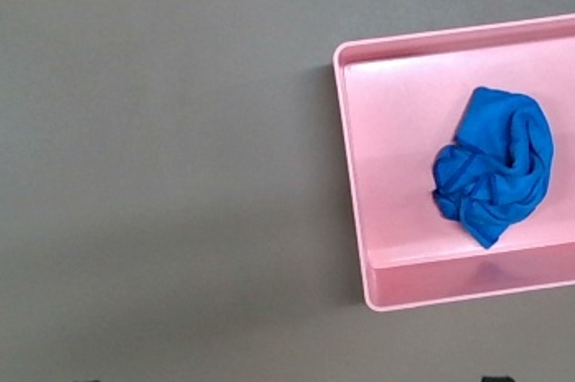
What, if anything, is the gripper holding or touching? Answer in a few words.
Nothing that can be seen.
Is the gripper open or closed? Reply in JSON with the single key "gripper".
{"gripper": "open"}
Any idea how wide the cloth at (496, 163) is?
about 10.2 cm
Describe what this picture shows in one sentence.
A crumpled blue cloth lies in a pink plastic tray on a plain grey surface, with the tray running off the right edge of the picture.
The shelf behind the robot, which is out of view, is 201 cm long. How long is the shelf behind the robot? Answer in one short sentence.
The shelf is 201 cm long.
